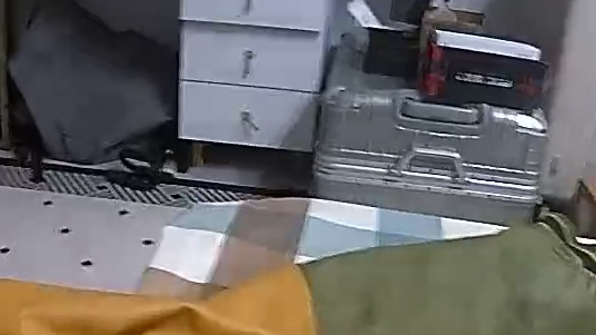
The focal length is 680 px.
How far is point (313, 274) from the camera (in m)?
0.388
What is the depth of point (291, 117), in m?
1.674
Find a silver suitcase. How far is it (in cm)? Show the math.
Position in the image: (396, 151)
Opposite edges: (319, 122), (543, 157)
Size in pixels = sqrt((543 - 319)**2 + (157 - 122)**2) = 227 px
Physical size ~ 47.7 cm
Depth = focal length * physical size / size in pixels = 680 * 47.7 / 227 = 142.9 cm
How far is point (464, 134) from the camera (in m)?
1.377
